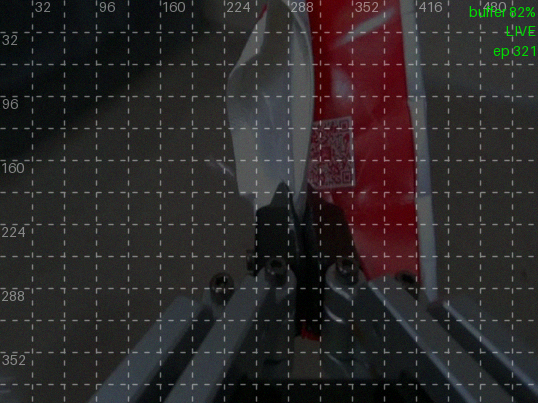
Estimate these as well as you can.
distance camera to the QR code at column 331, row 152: 16.0 cm
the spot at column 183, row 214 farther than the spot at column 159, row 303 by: 9.2 cm
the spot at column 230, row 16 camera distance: 88.1 cm
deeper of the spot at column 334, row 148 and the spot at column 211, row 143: the spot at column 211, row 143
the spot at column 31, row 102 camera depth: 58.2 cm
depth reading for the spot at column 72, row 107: 65.9 cm
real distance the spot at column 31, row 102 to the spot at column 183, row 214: 40.4 cm
